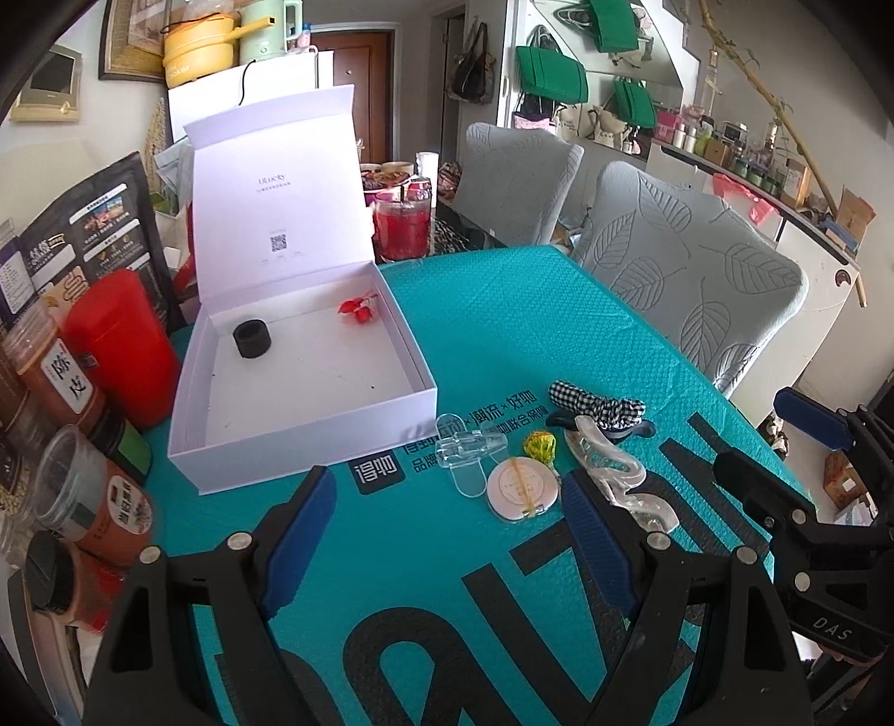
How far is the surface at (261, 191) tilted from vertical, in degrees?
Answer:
approx. 39°
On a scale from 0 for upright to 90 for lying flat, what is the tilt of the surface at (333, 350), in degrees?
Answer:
approx. 89°
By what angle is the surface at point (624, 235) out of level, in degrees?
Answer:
approx. 67°
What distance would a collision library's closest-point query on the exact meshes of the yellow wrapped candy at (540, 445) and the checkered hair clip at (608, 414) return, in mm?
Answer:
approx. 37 millimetres
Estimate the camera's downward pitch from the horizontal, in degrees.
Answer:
approx. 45°
